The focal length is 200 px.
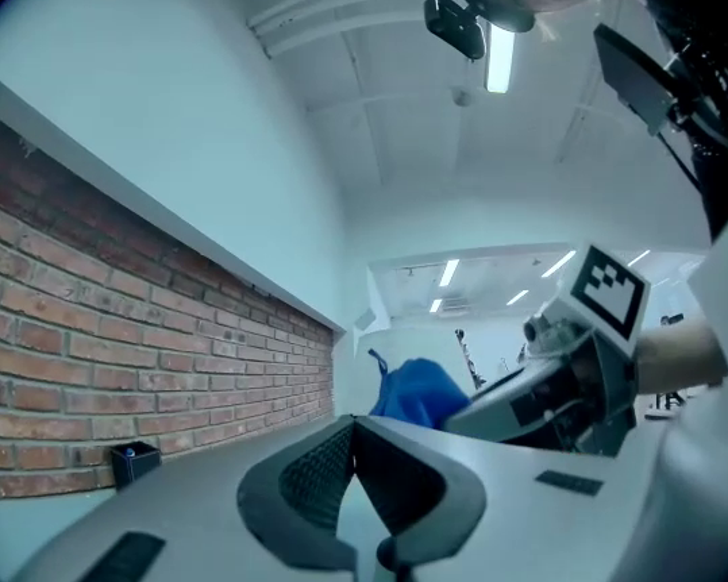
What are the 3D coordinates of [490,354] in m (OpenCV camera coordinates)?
(3.729, 1.772, 5.257)

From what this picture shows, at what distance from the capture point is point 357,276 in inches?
75.57

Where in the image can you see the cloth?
[413,386]

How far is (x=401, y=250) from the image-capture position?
2055 mm

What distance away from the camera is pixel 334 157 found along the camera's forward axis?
2.017 metres

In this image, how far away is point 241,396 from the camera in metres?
0.647

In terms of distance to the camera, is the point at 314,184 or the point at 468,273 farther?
the point at 468,273

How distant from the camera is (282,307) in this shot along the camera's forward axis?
1.070 m

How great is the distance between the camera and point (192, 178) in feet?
1.439

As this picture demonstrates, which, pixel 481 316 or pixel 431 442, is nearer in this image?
pixel 431 442

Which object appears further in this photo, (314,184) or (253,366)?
(314,184)

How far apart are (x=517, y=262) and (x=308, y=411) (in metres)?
4.982

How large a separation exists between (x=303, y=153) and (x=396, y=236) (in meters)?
1.198

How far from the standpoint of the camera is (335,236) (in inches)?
72.19

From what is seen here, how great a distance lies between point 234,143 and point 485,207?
2.400 meters

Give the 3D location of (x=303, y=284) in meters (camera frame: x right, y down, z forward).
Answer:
(-0.327, -0.040, 1.071)

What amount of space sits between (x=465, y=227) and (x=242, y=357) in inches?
89.03

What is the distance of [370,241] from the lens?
2.148 m
